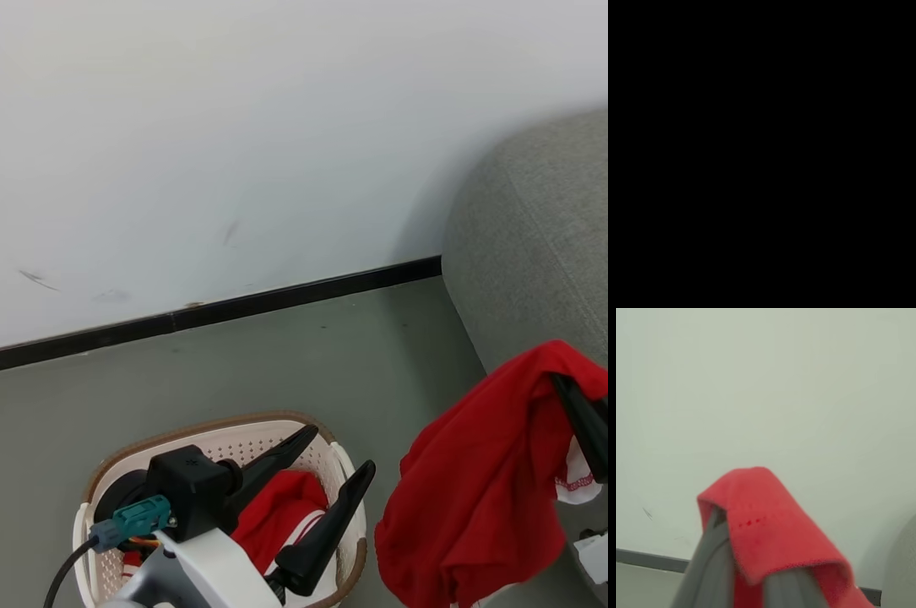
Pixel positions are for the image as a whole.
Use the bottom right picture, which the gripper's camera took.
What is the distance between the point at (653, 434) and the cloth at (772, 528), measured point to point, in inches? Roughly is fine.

24 in

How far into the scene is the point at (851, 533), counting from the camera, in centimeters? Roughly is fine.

63 cm

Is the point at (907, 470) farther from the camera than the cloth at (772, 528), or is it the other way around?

The point at (907, 470)

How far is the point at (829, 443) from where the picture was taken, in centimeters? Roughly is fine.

56 cm

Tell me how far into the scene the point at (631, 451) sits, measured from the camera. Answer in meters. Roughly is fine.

0.66 m

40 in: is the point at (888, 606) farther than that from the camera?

Nope

